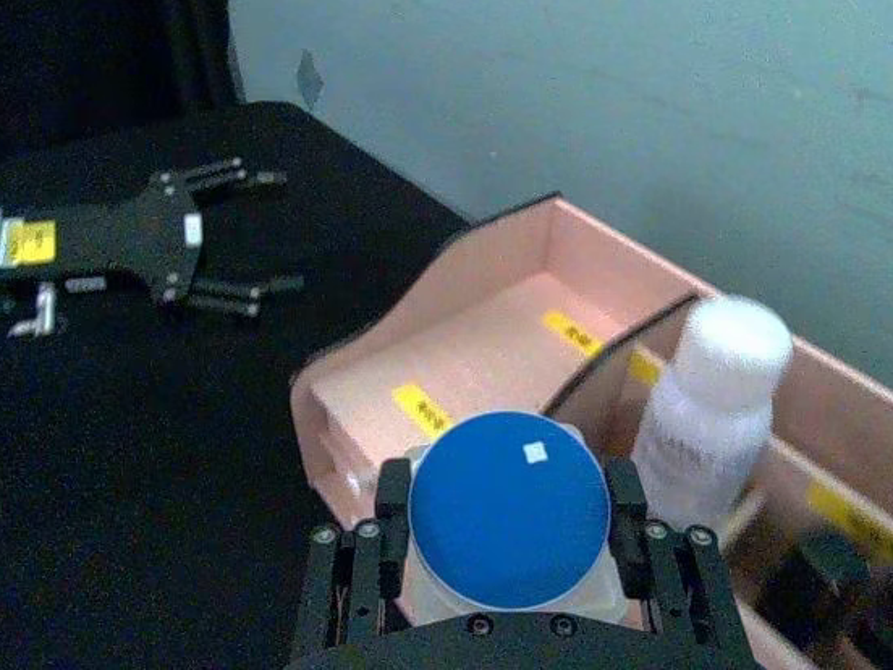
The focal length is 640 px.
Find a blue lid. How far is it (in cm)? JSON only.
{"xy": [507, 510], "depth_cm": 14.9}
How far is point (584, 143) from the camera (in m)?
0.479
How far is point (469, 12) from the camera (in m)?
0.519
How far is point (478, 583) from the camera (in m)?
0.143
